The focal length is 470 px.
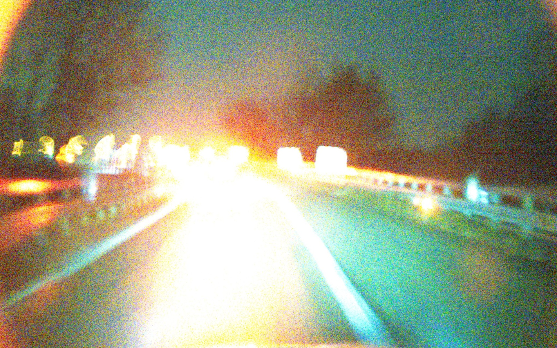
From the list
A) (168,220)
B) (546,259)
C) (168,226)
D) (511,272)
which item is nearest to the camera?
(511,272)

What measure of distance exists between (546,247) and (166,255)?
681 cm

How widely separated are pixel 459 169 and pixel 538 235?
3.60m

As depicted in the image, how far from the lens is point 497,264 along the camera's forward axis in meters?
7.47

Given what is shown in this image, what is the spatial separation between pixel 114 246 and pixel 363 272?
188 inches

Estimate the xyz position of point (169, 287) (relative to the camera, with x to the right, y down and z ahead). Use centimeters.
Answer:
(-147, 144, 608)

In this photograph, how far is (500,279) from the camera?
655 centimetres

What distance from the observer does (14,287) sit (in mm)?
5821

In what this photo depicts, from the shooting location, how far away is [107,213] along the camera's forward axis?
1358 cm

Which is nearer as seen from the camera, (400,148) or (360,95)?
(360,95)

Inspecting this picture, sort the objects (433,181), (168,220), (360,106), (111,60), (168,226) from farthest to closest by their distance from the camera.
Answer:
(360,106) → (111,60) → (433,181) → (168,220) → (168,226)

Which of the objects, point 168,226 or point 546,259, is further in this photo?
point 168,226

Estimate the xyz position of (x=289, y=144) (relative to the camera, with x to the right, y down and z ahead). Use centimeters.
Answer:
(59, -217, 4058)

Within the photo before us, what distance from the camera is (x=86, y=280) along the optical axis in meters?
6.20

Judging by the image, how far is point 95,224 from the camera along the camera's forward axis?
1135cm

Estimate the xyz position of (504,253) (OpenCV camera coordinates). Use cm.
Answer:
(400, 141, 848)

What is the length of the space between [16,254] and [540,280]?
822 centimetres

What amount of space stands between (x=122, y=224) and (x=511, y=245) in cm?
869

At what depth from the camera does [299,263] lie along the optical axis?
7.38 m

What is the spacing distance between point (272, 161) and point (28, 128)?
1934 centimetres

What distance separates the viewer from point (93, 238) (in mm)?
9427

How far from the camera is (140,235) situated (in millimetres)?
10265
